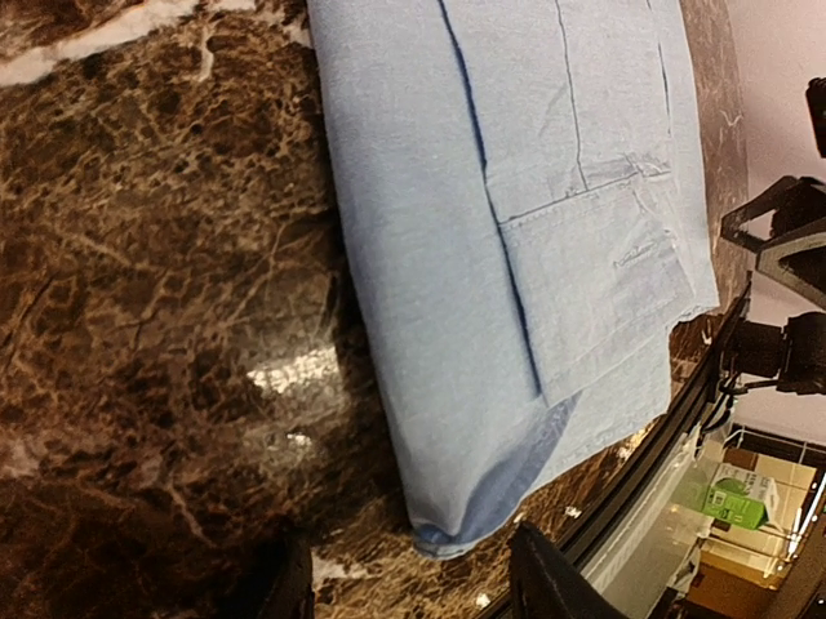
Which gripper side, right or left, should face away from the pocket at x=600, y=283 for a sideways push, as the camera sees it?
Left.

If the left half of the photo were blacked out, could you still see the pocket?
Yes.

